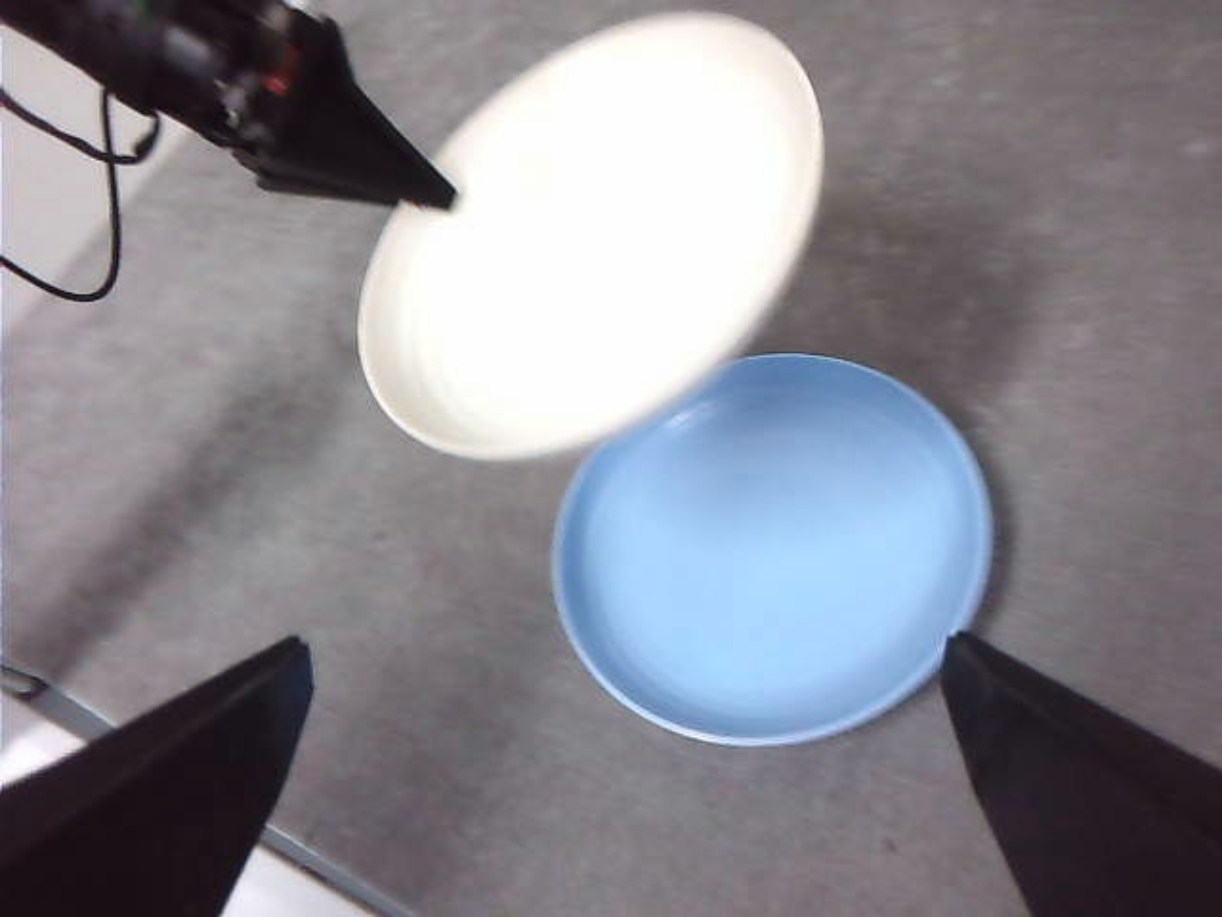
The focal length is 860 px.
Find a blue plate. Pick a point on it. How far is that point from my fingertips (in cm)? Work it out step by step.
Where the fingertips would meet: at (633, 662), depth: about 12.3 cm
Blue plate: at (770, 554), depth: about 41.5 cm
Ahead = object depth - fingertip depth = 41.5 - 12.3 = 29.2 cm
Right of the fingertips: about 6.9 cm
Down from the fingertips: about 1.8 cm
Distance = sqrt(ahead^2 + right^2 + down^2) = sqrt(29.2^2 + 6.9^2 + 1.8^2) = 30.1 cm
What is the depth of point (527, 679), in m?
0.424
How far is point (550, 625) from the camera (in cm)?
43.4
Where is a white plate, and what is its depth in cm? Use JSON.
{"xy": [638, 180], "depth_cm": 36.4}
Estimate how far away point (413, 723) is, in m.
0.430
